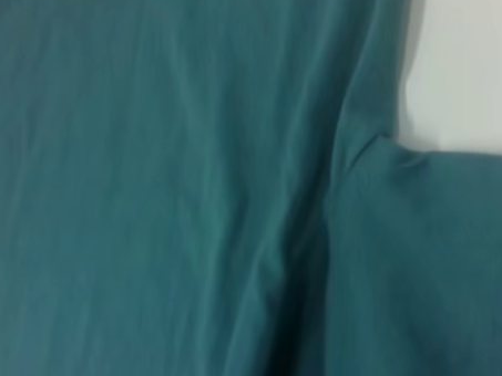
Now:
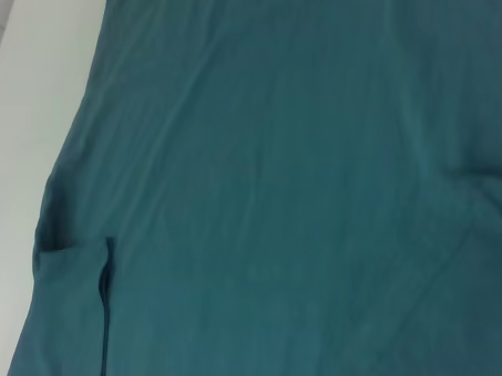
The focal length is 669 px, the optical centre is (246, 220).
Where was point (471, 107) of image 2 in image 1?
[232, 49]
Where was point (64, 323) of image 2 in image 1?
out of view
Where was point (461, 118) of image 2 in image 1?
[223, 62]
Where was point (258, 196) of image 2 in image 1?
[28, 164]
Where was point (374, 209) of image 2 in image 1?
[141, 165]
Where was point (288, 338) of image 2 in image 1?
[54, 316]
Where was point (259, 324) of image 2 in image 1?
[26, 304]
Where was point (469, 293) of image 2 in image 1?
[228, 242]
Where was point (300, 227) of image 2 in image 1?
[70, 192]
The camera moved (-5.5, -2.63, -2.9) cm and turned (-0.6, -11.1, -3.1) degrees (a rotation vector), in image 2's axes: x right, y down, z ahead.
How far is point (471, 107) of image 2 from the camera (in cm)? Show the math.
In image 1: (232, 49)
Lens distortion: small
Corrected for the turn = (232, 49) rotated by (0.6, 11.1, 3.1) degrees = (373, 42)
Disparity in x = 373 - 471 = -98 px
Pixels from centre = 373 - 246 = 127 px
Depth = (focal length × move right - pixels from centre × move ahead) / disparity = (669 × (-5.5) - 127 × (-2.9)) / (-98) = (-3679.5 - (-368.3)) / (-98) = -3311.2 / (-98) = 33.8 cm
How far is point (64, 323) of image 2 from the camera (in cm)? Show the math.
In image 1: out of view, so can't triangulate
Estimated depth ≈ 54.0 cm
